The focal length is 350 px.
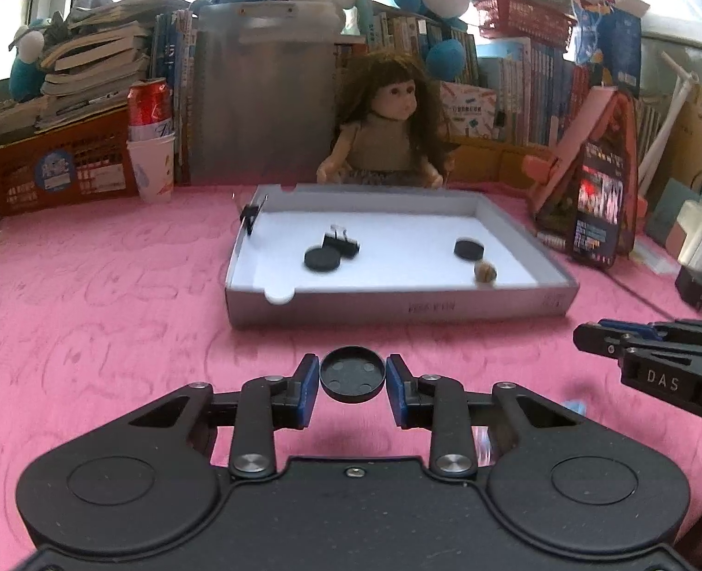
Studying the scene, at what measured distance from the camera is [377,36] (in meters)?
0.489

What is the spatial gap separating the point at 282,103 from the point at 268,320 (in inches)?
15.97

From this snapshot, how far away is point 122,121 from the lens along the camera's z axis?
40.4 centimetres

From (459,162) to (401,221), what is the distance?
9.62 inches

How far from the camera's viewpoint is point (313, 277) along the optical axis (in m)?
0.305

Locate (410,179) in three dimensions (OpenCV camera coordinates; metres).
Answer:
(0.088, -0.158, 0.491)

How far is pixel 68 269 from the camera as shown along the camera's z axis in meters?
0.285

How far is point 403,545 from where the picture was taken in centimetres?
4.1

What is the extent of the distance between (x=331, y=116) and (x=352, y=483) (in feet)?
1.797

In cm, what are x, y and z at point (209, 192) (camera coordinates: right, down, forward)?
(-21.4, -14.0, 47.8)

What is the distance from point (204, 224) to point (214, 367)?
0.773 feet

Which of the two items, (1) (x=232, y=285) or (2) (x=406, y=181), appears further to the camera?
(2) (x=406, y=181)

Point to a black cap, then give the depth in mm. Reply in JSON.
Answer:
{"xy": [352, 374], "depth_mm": 160}

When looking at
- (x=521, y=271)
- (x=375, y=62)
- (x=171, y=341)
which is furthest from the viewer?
(x=375, y=62)

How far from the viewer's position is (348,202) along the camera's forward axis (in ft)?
1.424

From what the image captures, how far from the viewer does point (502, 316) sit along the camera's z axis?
0.891 feet

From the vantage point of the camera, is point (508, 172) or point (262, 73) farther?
point (508, 172)

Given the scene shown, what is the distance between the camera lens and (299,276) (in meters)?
0.303
